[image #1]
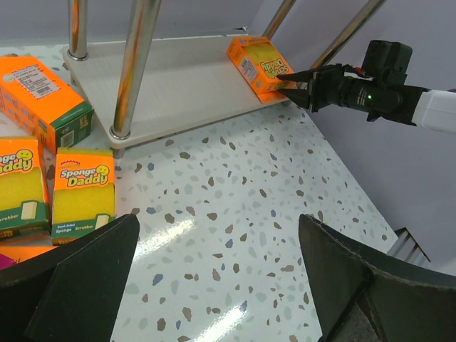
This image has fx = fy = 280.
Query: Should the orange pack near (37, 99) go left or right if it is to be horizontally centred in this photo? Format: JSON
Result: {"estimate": "right"}
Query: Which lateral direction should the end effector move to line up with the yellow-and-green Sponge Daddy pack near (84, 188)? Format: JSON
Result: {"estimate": "left"}
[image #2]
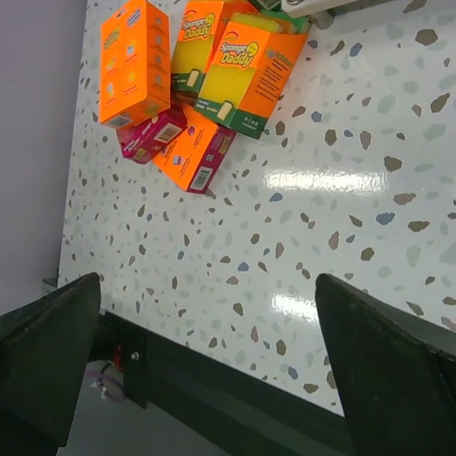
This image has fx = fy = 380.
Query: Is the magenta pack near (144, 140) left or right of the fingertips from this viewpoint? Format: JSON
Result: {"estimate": "left"}
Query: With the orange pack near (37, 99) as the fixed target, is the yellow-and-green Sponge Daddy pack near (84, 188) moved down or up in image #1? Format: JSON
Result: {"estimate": "up"}
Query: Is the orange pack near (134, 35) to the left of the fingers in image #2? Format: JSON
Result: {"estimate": true}
